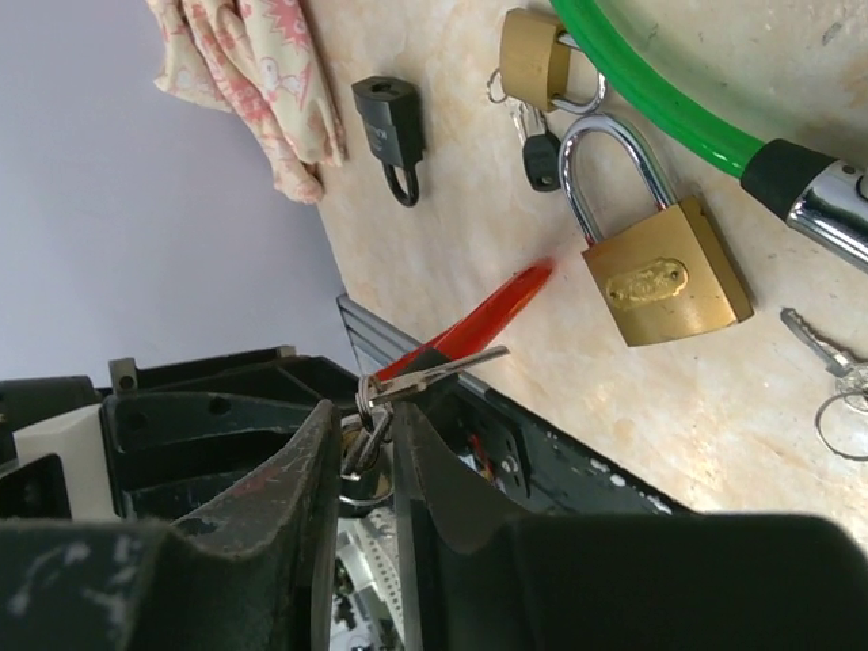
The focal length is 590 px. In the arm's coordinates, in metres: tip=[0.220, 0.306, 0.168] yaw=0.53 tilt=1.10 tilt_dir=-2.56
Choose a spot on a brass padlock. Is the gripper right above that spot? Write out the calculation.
Brass padlock: pixel (663, 274)
Where the gripper would land: (789, 225)
Offset right in the image: about -0.022 m
Offset up in the image: about -0.037 m
Image right, in the arm's axes = (cos(yaw), sin(yaw)) = (cos(0.53), sin(0.53)) = (0.863, 0.506)
Image up, in the arm's axes = (-sin(yaw), cos(yaw)) = (-0.506, 0.863)
Move = offset right * image right + offset up * image up = -0.022 * (0.863, 0.506) + (-0.037) * (-0.506, 0.863) = (0.000, -0.043) m
Goal = tip + move = (0.220, 0.306) + (0.000, -0.043) = (0.220, 0.263) m
Distance to move = sqrt(0.000^2 + (-0.043)^2) = 0.043 m
Lined up (within 0.02 m)? 0.043 >= 0.02, so no
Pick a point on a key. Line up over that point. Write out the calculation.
Key: pixel (867, 380)
Where the gripper would land: (789, 225)
Offset right in the image: about 0.049 m
Offset up in the image: about -0.027 m
Image right, in the arm's axes = (cos(yaw), sin(yaw)) = (cos(0.53), sin(0.53)) = (0.863, 0.506)
Image up, in the arm's axes = (-sin(yaw), cos(yaw)) = (-0.506, 0.863)
Move = offset right * image right + offset up * image up = 0.049 * (0.863, 0.506) + (-0.027) * (-0.506, 0.863) = (0.056, 0.001) m
Goal = tip + move = (0.220, 0.306) + (0.056, 0.001) = (0.276, 0.307) m
Distance to move = sqrt(0.056^2 + 0.001^2) = 0.056 m
Lined up to begin with (within 0.02 m)? 0.056 >= 0.02, so no
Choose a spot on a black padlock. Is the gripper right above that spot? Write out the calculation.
Black padlock: pixel (388, 105)
Where the gripper would land: (789, 225)
Offset right in the image: about -0.226 m
Offset up in the image: about -0.073 m, after correcting for the viewing angle (in raw pixels, the point is above the landing spot)
Image right, in the arm's axes = (cos(yaw), sin(yaw)) = (cos(0.53), sin(0.53)) = (0.863, 0.506)
Image up, in the arm's axes = (-sin(yaw), cos(yaw)) = (-0.506, 0.863)
Move = offset right * image right + offset up * image up = -0.226 * (0.863, 0.506) + (-0.073) * (-0.506, 0.863) = (-0.158, -0.177) m
Goal = tip + move = (0.220, 0.306) + (-0.158, -0.177) = (0.062, 0.129) m
Distance to move = sqrt((-0.158)^2 + (-0.177)^2) = 0.237 m
Lined up (within 0.02 m)? 0.237 >= 0.02, so no
